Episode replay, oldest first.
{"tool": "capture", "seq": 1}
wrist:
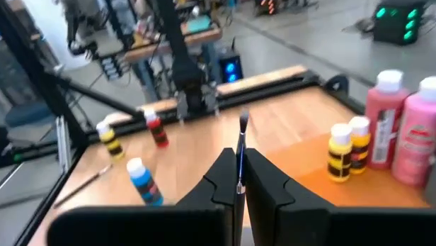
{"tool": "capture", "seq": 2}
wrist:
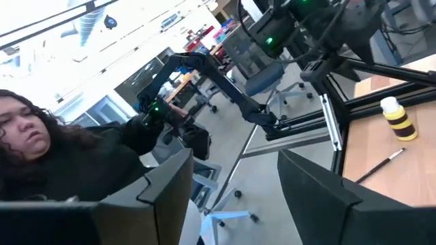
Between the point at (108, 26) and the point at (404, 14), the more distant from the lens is the point at (108, 26).
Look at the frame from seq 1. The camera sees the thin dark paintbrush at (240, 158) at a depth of 97 millimeters.
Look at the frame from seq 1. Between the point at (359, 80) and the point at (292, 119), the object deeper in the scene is the point at (359, 80).
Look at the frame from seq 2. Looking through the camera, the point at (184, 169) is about 87 millimeters away.
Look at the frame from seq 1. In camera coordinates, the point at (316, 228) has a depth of 42 millimeters.
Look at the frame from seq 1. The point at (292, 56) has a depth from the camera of 3391 millimeters.
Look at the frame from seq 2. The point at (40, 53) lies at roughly 3270 millimeters from the camera.
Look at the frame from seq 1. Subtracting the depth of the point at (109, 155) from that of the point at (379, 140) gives -257 millimeters.
